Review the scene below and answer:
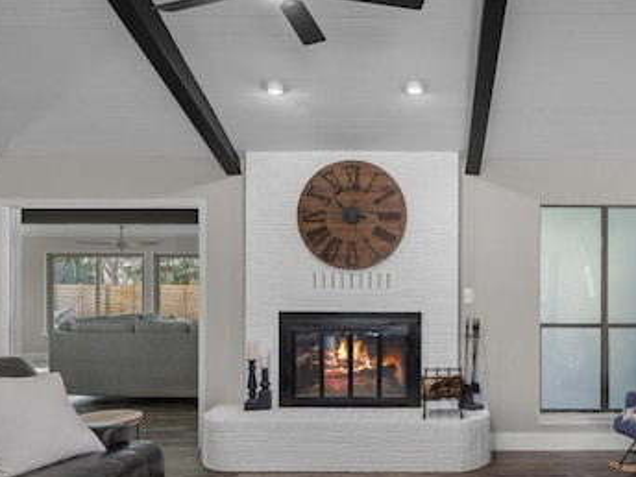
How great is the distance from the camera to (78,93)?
4.34 meters

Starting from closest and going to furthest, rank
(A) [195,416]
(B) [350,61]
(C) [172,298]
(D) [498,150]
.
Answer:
(B) [350,61] < (D) [498,150] < (A) [195,416] < (C) [172,298]

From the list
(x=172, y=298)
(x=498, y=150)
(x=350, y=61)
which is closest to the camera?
(x=350, y=61)

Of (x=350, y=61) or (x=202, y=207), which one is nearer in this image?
(x=350, y=61)

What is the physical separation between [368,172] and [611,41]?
6.40 ft

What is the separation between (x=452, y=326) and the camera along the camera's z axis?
4727 mm

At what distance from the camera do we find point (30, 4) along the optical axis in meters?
3.57

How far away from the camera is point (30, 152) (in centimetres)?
518

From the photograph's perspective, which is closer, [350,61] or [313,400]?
[350,61]

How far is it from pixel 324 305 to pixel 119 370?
8.90 feet

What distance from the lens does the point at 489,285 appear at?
4.77 m

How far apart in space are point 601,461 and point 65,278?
9.37 m

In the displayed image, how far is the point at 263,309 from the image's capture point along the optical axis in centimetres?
489

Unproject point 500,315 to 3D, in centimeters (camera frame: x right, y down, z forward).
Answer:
(142, 60, 475)

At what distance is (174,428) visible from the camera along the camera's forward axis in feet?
17.9

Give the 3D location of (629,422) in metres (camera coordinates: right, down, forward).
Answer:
(2.06, 1.21, 3.91)

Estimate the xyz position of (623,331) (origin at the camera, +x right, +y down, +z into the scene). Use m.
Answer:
(2.48, 0.76, 4.86)

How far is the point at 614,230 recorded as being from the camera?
16.1 feet

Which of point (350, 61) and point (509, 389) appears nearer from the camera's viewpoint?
point (350, 61)

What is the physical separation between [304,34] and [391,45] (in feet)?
2.93

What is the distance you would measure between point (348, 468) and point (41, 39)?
3252mm

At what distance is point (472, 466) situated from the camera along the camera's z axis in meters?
4.13

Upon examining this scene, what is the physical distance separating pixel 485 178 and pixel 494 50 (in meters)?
1.54
